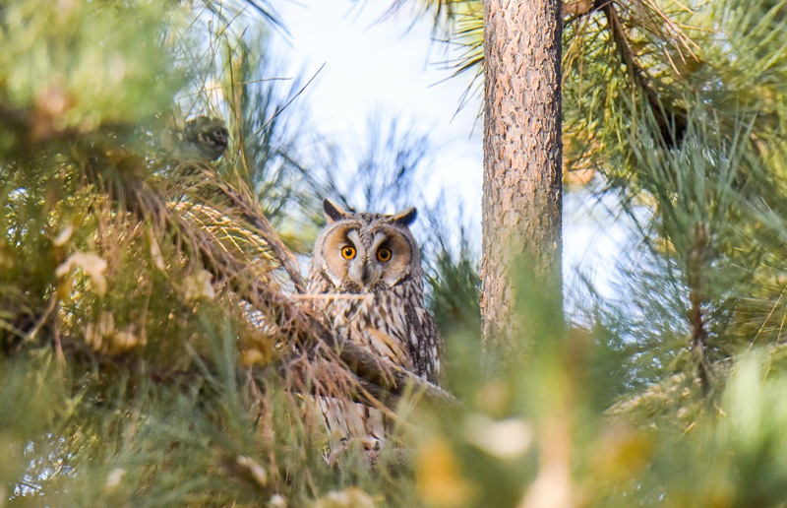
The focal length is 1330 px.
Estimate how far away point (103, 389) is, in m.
0.845
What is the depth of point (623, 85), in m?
1.220
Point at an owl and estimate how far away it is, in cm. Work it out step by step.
Location: (373, 304)
Edges: (365, 214), (381, 440)
Size in the image = √((381 - 365)² + (440 - 214)²) = 227 px
True size ≈ 24.0 cm
Depth = focal length · true size / size in the image = 1330 · 24.0 / 227 = 140.6 cm
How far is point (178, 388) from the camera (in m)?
0.845
